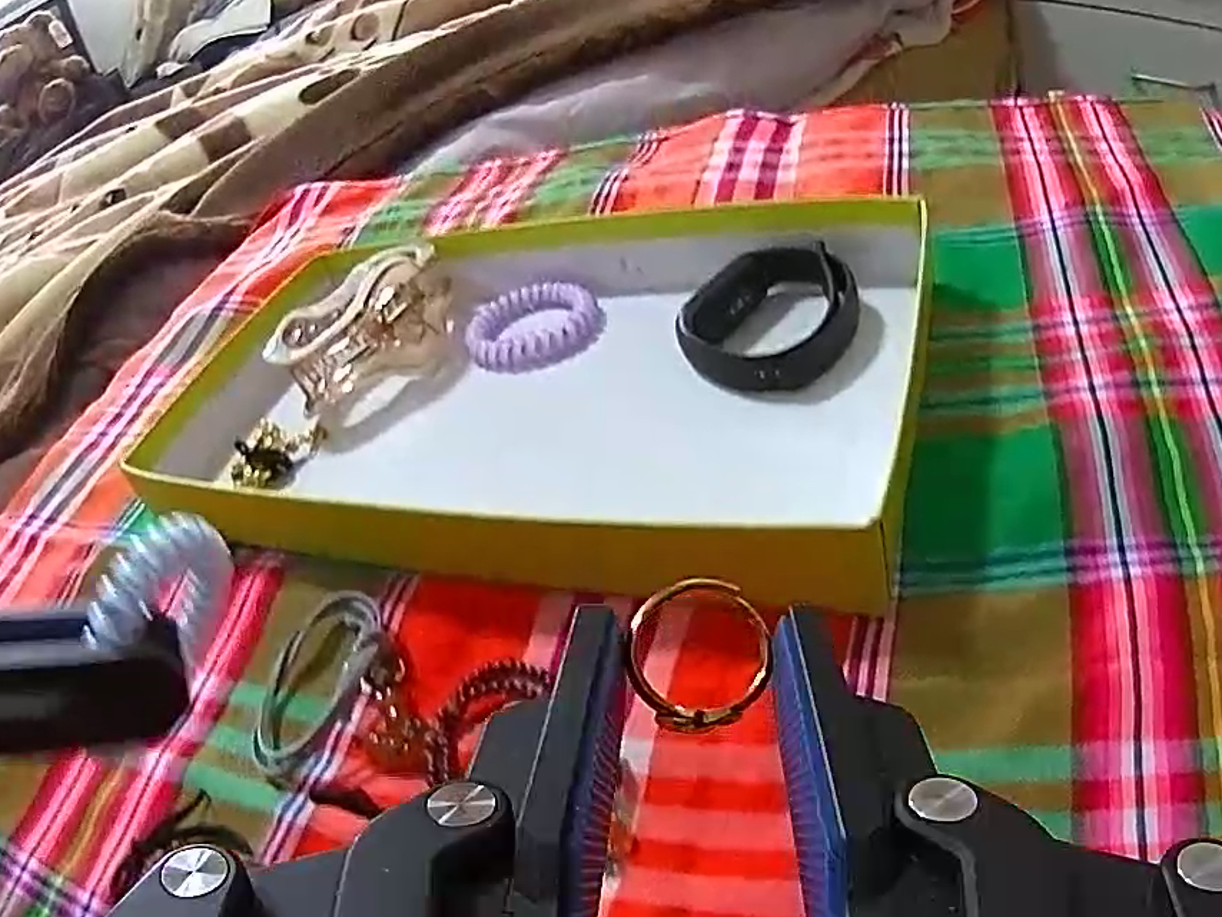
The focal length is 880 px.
Prompt: Is the plaid cloth at 1201,592 positioned on the right or on the left of the black wristband, as seen in the image?
Response: right

Prompt: is a 0.04 meters opening between the fingers too small for the black wristband?
Response: yep

Prompt: quick depth q: does the black wristband need to go farther from the cam or closer to the cam to get to the plaid cloth at 1201,592?
Response: closer

Prompt: Tell me whether the plaid cloth at 1201,592 needs to go down or up in the image to reach the black wristband.
Response: up

